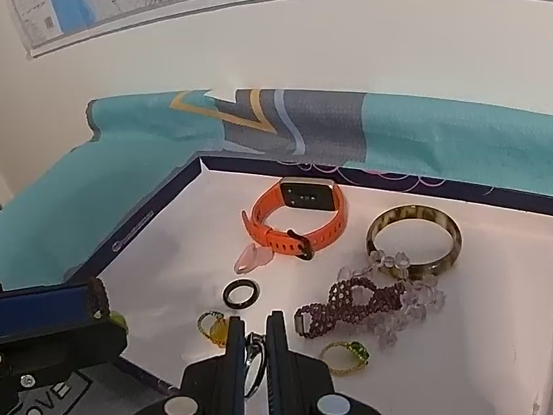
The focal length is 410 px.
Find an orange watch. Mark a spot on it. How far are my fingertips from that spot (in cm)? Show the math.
Where the fingertips would meet: pixel (255, 339), depth ≈ 12.9 cm
Orange watch: pixel (321, 195), depth ≈ 28.6 cm
Ahead = object depth − fingertip depth = 28.6 − 12.9 = 15.7 cm
Right of the fingertips ≈ 4.8 cm
Down from the fingertips ≈ -5.9 cm
Total distance = √(ahead² + right² + down²) = √(15.7² + 4.8² + (-5.9)²) = 17.4 cm
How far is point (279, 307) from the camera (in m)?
0.238
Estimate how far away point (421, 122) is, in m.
0.307
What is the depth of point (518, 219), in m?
0.222
